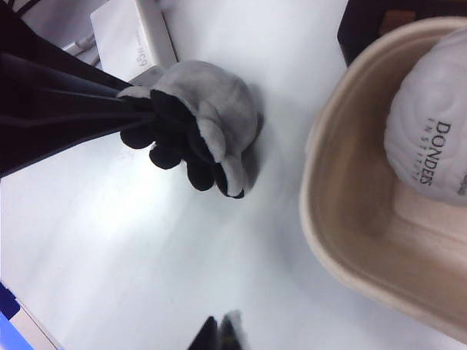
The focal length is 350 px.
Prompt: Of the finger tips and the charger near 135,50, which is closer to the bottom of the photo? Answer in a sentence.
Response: The finger tips are closer to the bottom edge than the charger near 135,50.

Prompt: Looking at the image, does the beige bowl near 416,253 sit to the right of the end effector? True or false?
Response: true

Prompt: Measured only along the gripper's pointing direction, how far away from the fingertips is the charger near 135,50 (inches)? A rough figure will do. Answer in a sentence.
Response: Only counting the approach direction, the charger near 135,50 is forward of the fingertip plane by 7 inches.

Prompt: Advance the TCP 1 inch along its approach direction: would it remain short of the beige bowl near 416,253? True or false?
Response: true

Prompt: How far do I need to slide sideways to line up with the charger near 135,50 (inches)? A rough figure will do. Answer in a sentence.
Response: Laterally, the charger near 135,50 lies away from the gripper tips by 3 inches left.

